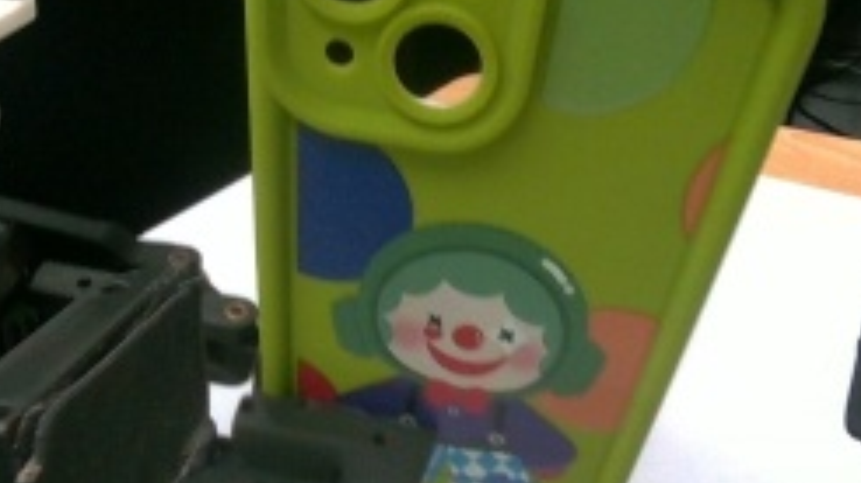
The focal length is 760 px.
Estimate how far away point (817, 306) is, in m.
0.353
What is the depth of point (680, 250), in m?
0.118
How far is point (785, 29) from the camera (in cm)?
9.7
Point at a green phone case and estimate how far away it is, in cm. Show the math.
Location: (523, 190)
Endpoints: (257, 213), (740, 213)
Span in pixels = 740 - 257 = 483 px
Actual span ≈ 7.6 cm
Distance from the camera = focal length · actual span / span in pixels = 760 · 7.6 / 483 = 12.0 cm
